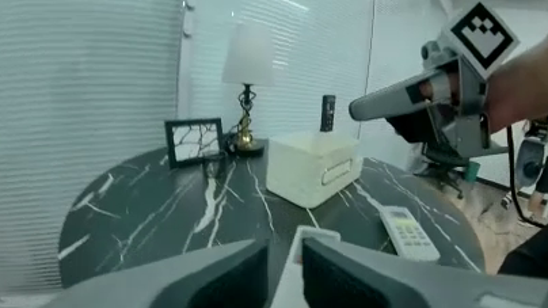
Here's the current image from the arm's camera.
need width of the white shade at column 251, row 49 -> approx. 0.127 metres
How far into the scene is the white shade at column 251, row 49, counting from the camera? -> approx. 0.516 metres
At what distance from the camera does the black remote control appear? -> approx. 0.502 metres
